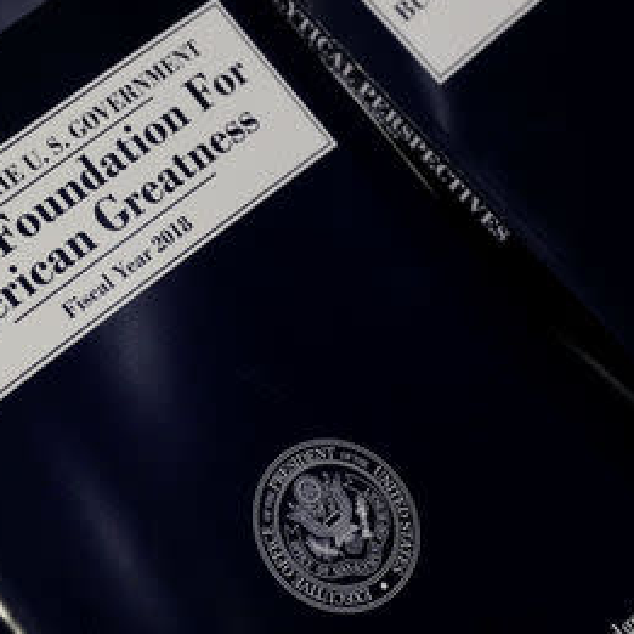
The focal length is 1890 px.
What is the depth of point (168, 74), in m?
0.476
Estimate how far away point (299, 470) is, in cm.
45.8
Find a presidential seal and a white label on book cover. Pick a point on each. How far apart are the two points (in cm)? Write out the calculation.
Presidential seal: pixel (336, 525), depth: about 45.9 cm
White label on book cover: pixel (61, 229), depth: about 46.3 cm
Difference in the image plane: about 9.8 cm
Depth difference = 46.3 - 45.9 = 0.4 cm
Total distance = sqrt(difference in the image plane^2 + depth difference^2) = sqrt(9.8^2 + 0.4^2) = 9.8 cm
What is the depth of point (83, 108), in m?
0.470
